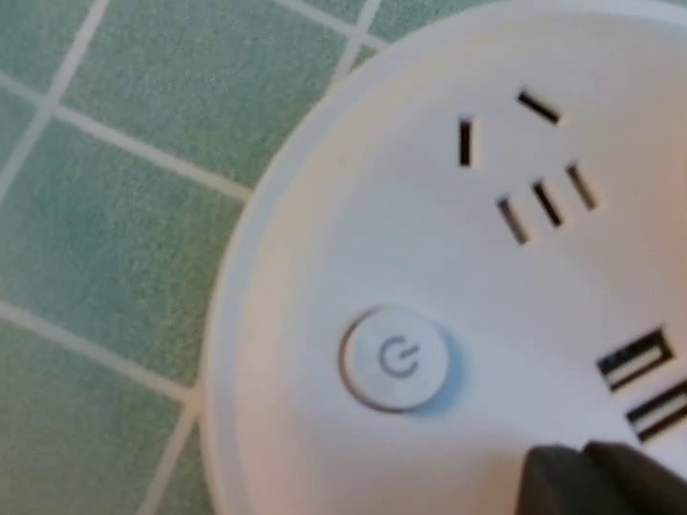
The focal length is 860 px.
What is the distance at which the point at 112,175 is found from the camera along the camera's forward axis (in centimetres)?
15.7

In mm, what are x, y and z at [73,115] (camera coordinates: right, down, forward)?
(-50, -27, 158)

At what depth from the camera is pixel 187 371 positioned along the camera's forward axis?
153 mm

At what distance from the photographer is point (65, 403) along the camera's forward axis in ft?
0.483

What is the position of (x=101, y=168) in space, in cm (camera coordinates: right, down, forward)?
(-4.5, -1.7, 15.7)

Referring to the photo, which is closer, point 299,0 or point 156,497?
point 156,497

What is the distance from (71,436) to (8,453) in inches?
0.44

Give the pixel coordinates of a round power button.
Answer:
(394, 358)

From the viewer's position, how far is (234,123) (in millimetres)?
163

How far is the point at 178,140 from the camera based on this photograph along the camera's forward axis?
161 millimetres

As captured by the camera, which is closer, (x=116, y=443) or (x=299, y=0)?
(x=116, y=443)

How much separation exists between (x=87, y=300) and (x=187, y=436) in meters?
0.030

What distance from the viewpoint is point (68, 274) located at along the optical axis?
0.152 meters

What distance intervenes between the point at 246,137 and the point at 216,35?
0.021 meters

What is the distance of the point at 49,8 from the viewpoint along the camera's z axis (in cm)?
16.2

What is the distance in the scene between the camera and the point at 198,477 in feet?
0.490

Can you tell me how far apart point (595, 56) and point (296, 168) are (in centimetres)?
5.6
